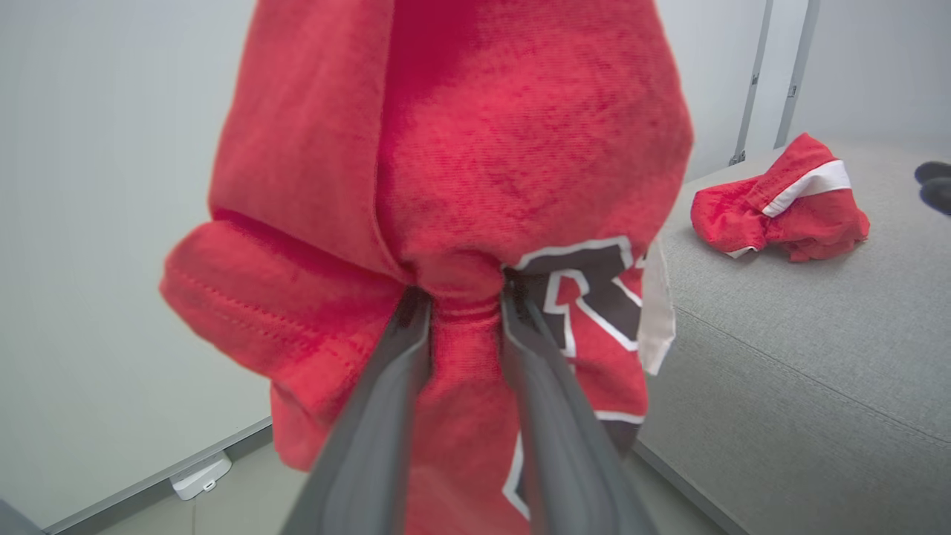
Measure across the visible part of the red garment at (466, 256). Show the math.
True size ~ 12.6 cm
Edges: (211, 213), (639, 286)
Size in the image = sqrt((639 - 211)**2 + (286 - 213)**2) = 434 px
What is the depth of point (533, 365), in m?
0.07
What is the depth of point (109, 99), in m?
0.42
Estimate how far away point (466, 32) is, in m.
0.08
